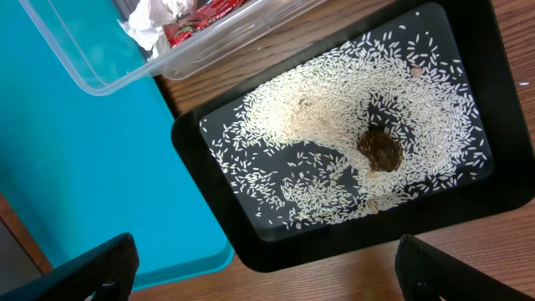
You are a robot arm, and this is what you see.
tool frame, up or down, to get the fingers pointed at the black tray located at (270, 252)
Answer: Move the gripper down.
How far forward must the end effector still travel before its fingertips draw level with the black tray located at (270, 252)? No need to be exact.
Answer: 16cm or so.
